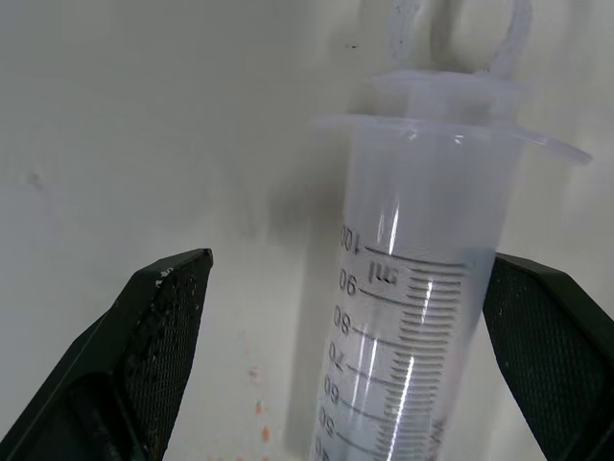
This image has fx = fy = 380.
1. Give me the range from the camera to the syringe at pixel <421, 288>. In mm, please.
about 82 mm
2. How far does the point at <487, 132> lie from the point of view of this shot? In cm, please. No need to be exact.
about 8 cm
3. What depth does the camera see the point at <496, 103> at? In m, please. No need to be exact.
about 0.08 m
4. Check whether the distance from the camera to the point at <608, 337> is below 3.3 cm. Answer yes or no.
no
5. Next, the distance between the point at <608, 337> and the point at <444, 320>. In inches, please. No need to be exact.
about 1 in
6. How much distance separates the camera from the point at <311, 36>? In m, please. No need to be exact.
about 0.11 m
